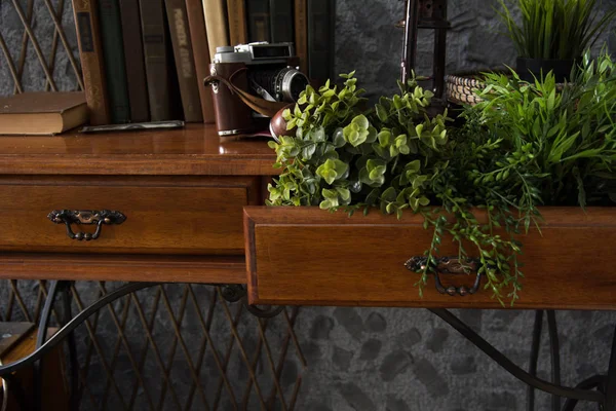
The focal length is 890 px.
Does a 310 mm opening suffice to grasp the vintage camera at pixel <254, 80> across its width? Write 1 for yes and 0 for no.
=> 1
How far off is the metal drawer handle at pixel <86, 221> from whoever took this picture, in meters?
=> Around 1.163 m.
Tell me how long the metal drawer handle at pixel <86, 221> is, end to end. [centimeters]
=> It measures roughly 10.0 cm.
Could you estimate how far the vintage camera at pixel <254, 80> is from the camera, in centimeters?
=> Around 126.6 cm.
